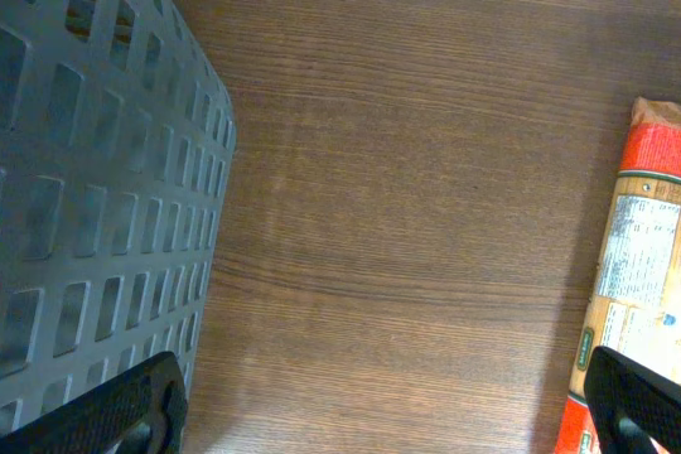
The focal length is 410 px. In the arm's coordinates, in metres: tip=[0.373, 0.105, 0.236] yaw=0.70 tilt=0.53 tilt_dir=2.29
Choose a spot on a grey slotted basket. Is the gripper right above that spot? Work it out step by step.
Grey slotted basket: at (110, 124)
Spot straight below the gripper: (390, 290)
Gap right in the picture: about -0.122 m
Gap up in the picture: about 0.085 m
Picture right, in the arm's axes = (cos(yaw), sin(yaw)) = (cos(0.70), sin(0.70)) = (0.765, 0.644)
Picture up, in the arm's axes = (-sin(yaw), cos(yaw)) = (-0.644, 0.765)
Move = gap right * picture right + gap up * picture up = -0.122 * (0.765, 0.644) + 0.085 * (-0.644, 0.765) = (-0.148, -0.014) m
Target = tip + move = (0.373, 0.105) + (-0.148, -0.014) = (0.225, 0.091) m
Distance to move = sqrt((-0.148)^2 + (-0.014)^2) = 0.149 m
Lined up (within 0.02 m)? 0.149 >= 0.02, so no
